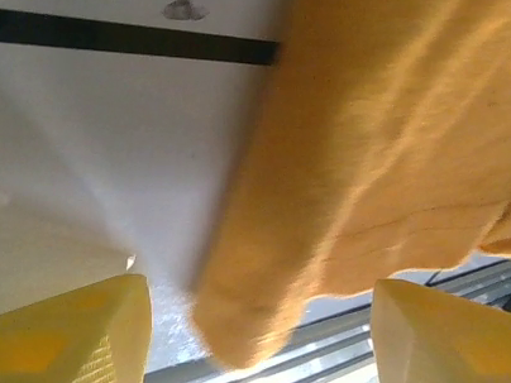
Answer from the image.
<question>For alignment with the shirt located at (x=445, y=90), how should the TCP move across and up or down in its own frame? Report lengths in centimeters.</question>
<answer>right by 3.5, then up by 3.5</answer>
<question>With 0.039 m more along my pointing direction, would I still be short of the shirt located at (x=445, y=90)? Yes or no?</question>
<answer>no</answer>
